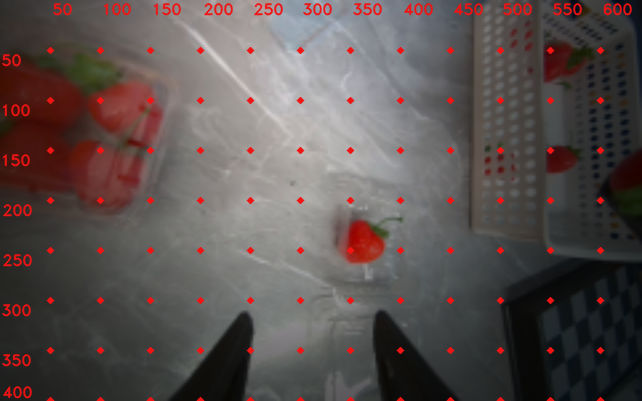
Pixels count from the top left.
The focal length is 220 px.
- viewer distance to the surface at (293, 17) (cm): 23.5
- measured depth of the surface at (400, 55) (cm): 28.3
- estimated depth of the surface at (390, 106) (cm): 27.2
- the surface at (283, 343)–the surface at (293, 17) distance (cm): 30.5
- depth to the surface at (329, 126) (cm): 24.1
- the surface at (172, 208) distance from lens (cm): 18.6
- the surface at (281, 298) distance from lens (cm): 21.1
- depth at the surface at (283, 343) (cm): 20.9
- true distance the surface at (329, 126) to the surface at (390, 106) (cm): 8.7
